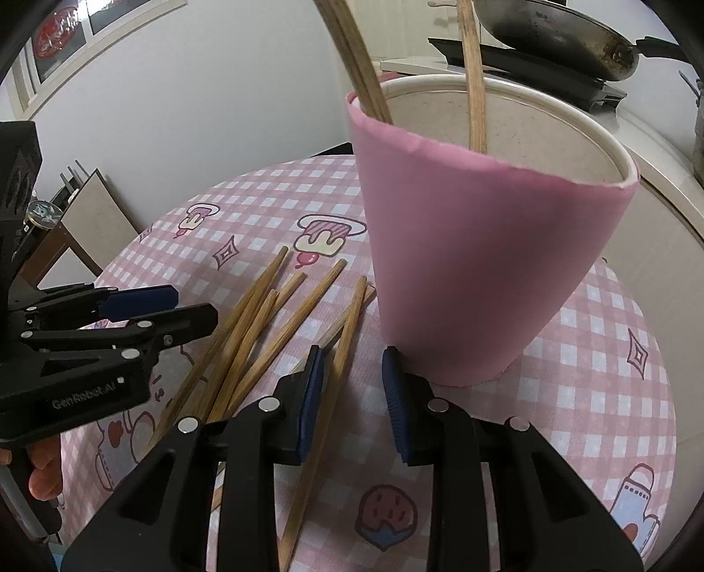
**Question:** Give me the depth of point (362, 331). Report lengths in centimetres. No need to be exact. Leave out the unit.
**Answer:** 14

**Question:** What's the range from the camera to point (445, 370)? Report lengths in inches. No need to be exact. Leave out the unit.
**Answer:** 4

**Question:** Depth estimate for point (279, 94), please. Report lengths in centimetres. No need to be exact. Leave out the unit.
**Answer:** 113

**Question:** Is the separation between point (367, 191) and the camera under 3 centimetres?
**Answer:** No.

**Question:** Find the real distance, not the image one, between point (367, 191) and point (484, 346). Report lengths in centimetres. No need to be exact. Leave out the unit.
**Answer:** 6

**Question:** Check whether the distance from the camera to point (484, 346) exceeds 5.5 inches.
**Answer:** No.

